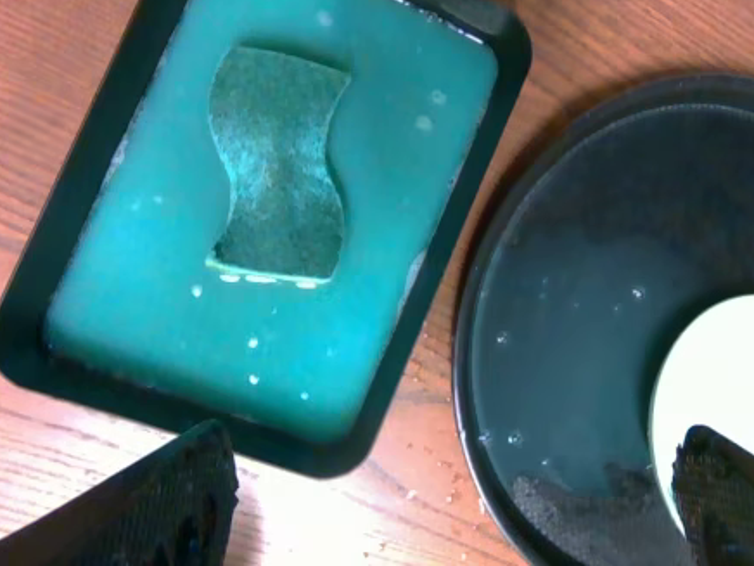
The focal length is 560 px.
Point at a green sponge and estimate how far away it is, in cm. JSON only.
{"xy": [275, 90], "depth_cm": 28.6}
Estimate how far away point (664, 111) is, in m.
0.364
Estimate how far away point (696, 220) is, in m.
0.378
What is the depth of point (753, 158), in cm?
38.5
